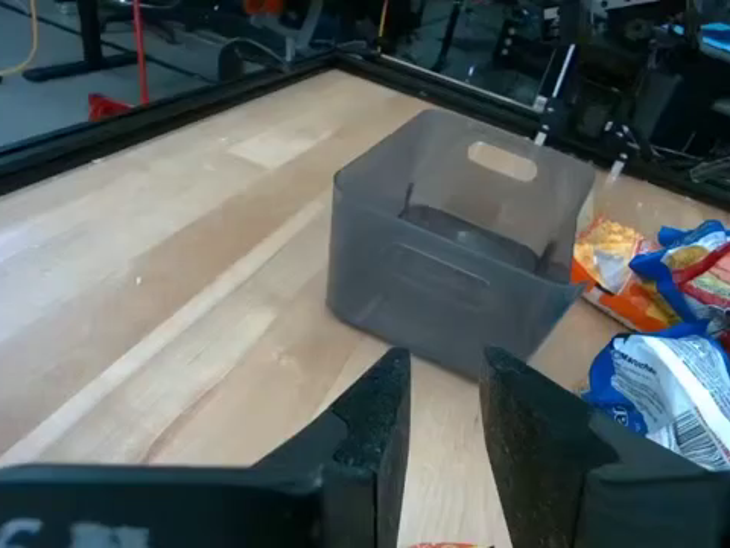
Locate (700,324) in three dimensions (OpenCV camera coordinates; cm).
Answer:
(20.9, 3.2, 29.1)

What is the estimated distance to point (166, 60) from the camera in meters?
3.129

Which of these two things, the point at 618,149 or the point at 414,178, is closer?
the point at 414,178

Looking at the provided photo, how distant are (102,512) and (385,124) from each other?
582 mm

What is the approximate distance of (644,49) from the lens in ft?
1.785

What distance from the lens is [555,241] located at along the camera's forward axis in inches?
14.68

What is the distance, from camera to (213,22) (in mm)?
3544

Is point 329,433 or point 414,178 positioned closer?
point 329,433

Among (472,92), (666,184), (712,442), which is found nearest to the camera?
(712,442)

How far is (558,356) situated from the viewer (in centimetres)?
30.9

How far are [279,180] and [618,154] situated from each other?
1.516ft

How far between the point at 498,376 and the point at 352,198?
17.9cm

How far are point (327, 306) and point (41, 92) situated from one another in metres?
2.679

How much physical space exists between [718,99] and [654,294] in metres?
0.838

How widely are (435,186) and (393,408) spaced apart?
1.182ft

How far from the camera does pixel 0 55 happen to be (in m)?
2.571

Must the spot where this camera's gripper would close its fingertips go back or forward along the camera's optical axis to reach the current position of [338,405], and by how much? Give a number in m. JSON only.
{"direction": "back", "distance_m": 0.032}

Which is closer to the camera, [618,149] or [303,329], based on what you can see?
[303,329]

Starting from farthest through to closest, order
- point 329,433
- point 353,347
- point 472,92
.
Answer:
1. point 472,92
2. point 353,347
3. point 329,433

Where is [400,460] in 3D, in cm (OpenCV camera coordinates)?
(0.6, 3.1, 8.1)

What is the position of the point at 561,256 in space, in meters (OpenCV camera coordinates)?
(0.140, -0.012, 0.340)

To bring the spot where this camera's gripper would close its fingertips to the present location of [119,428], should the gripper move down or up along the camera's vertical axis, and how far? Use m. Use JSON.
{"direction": "down", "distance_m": 0.045}

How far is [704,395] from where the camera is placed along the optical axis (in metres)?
0.222

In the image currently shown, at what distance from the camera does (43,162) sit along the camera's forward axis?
1.130ft

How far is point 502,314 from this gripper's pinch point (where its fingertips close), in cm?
15.1

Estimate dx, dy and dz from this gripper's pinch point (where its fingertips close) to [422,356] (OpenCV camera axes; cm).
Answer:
(1.6, 2.8, 17.5)

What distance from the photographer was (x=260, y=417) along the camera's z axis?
0.230m
